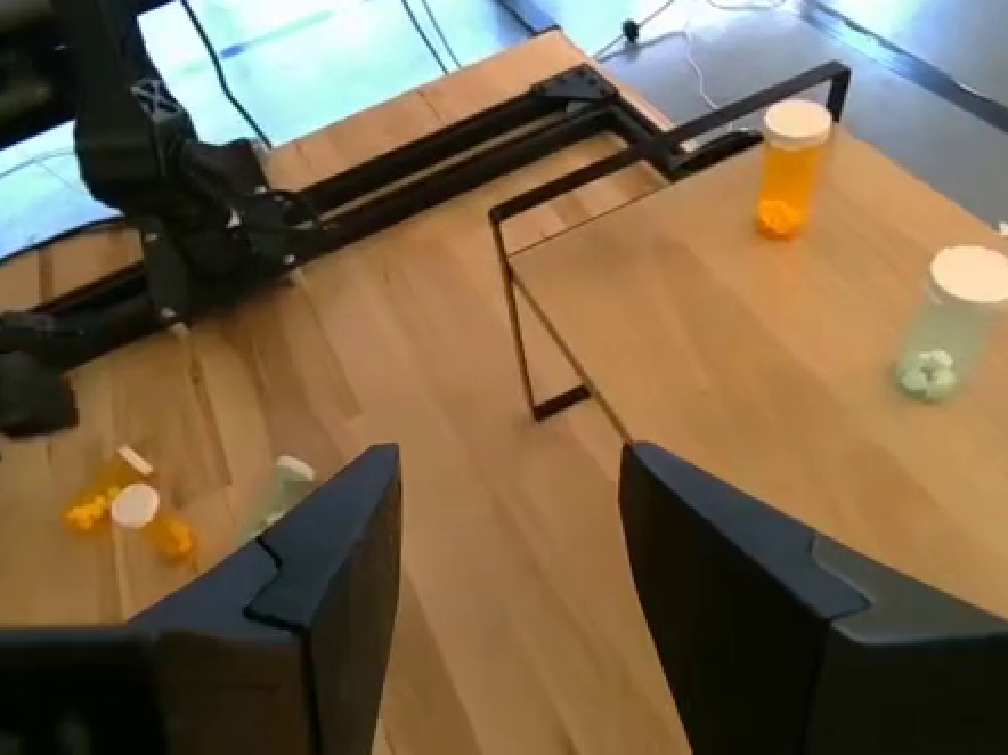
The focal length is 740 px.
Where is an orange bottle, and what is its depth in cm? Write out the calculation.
Pixel: (792, 169)
Opposite edges: (788, 235), (799, 98)
Size in pixels = √((799 - 788)² + (235 - 98)²) = 137 px
Physical size ≈ 6.4 cm
Depth = focal length · physical size / size in pixels = 740 · 6.4 / 137 = 34.6 cm
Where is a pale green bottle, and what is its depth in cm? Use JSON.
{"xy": [956, 322], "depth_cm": 25.5}
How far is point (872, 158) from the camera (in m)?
0.374
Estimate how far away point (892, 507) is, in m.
0.266
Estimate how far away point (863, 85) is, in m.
1.913
